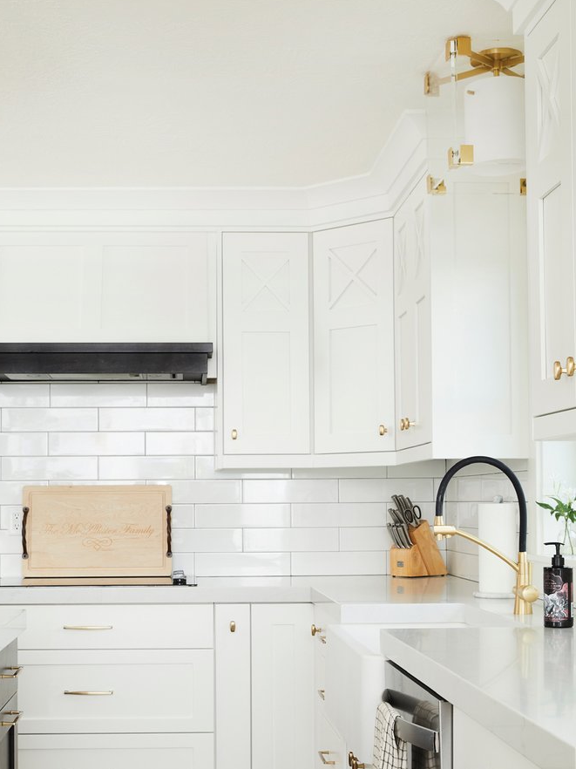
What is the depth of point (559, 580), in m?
2.04
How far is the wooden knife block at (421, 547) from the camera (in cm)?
367.0
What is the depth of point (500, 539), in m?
2.87
